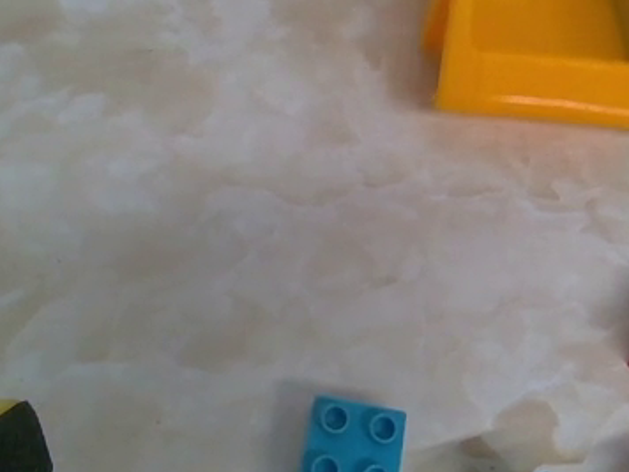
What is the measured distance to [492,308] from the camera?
275 mm

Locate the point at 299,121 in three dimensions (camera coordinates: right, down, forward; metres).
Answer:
(-0.006, -0.051, 0.306)

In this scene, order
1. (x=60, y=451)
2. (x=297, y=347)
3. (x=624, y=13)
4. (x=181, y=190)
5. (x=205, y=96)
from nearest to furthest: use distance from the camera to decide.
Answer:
1. (x=60, y=451)
2. (x=297, y=347)
3. (x=181, y=190)
4. (x=205, y=96)
5. (x=624, y=13)

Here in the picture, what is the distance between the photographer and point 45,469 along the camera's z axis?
10.1 centimetres

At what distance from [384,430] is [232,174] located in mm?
121

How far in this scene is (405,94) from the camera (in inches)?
12.51

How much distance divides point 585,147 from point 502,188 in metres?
0.051

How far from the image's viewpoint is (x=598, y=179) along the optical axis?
0.308 m

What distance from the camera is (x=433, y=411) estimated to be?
0.256 metres

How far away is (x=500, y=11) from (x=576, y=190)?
105 millimetres

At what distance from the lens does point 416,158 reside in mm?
303

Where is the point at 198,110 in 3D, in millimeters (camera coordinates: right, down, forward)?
(-49, -55, 303)

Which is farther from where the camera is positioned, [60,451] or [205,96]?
[205,96]

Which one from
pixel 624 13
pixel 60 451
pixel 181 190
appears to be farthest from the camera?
pixel 624 13

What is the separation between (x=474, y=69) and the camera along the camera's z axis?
0.887 ft

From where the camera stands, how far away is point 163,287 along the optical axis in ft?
0.876

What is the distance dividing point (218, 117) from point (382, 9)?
0.343 feet

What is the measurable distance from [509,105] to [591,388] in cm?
11.7

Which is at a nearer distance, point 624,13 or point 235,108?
point 235,108

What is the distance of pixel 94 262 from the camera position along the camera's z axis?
0.882ft

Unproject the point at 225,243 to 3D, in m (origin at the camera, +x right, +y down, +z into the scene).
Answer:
(-0.034, 0.002, 0.277)

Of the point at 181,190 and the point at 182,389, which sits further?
the point at 181,190

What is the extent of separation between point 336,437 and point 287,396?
0.097ft
